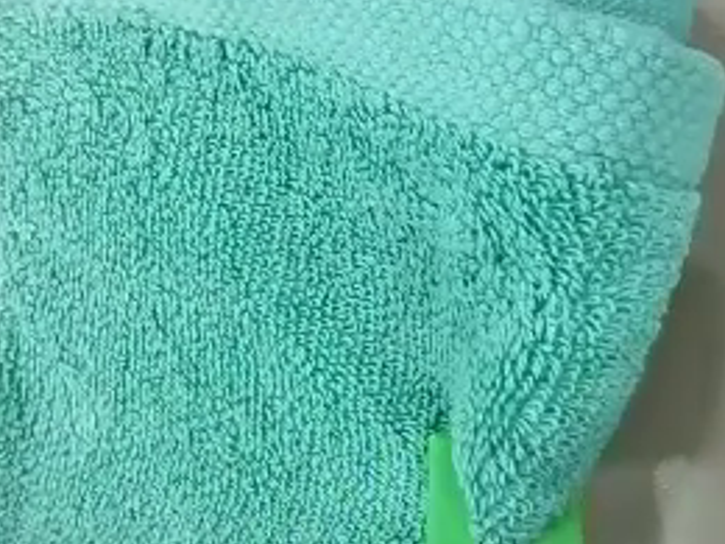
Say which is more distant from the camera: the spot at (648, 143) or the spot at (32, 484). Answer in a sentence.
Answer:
The spot at (32, 484) is farther.
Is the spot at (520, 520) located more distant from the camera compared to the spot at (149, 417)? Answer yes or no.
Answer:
No
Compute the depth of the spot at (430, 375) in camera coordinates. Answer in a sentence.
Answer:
The depth is 147 mm.
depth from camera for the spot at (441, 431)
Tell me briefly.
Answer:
About 146 mm from the camera.
